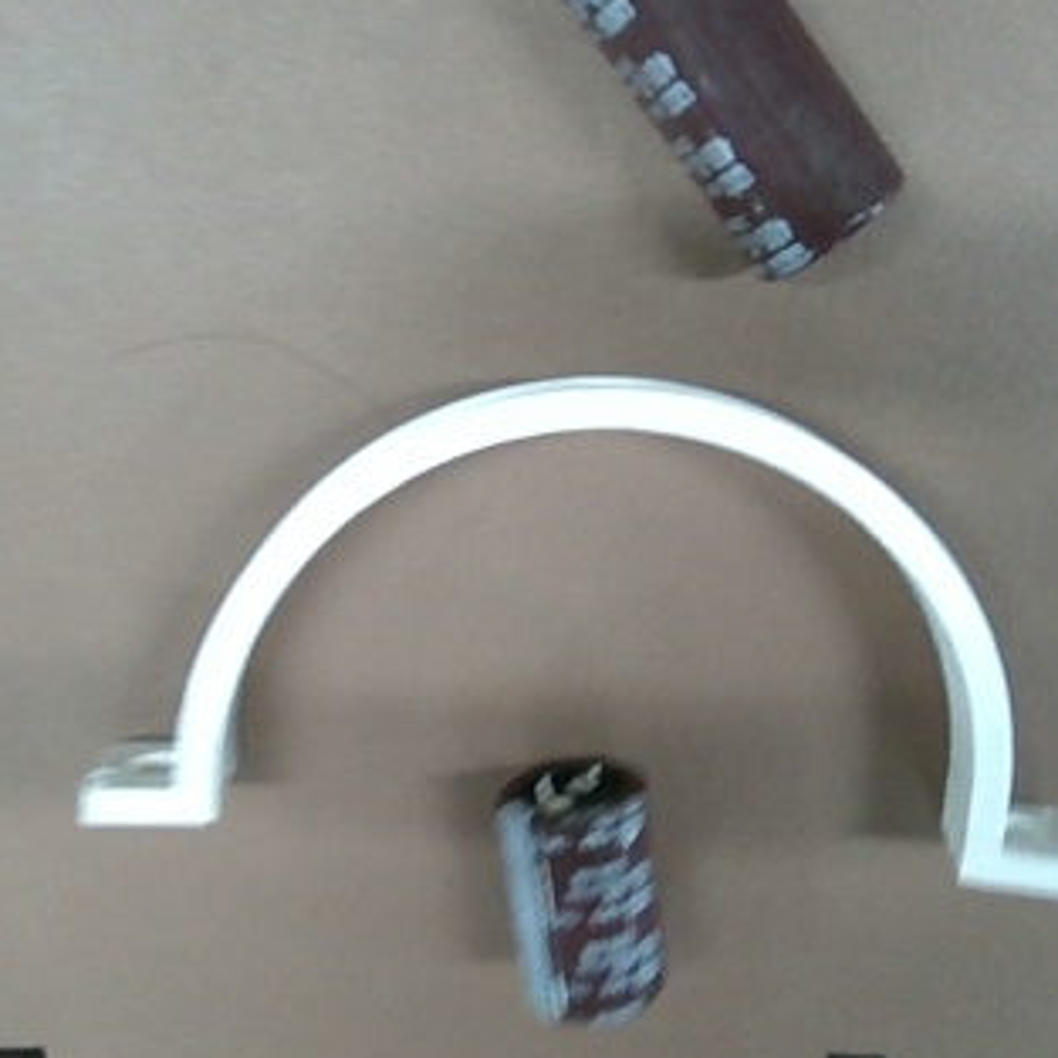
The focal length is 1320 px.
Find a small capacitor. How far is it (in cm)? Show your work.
Position in the image: (583, 887)
Edge pixels: (566, 762), (594, 1021)
Apparent size = sqrt((594 - 566)^2 + (1021 - 762)^2) = 261 px
Physical size: about 5.2 cm
Distance = focal length * physical size / apparent size = 1320 * 5.2 / 261 = 26.3 cm
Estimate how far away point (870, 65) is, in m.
0.24
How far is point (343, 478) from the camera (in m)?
0.23
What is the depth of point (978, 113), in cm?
23.8
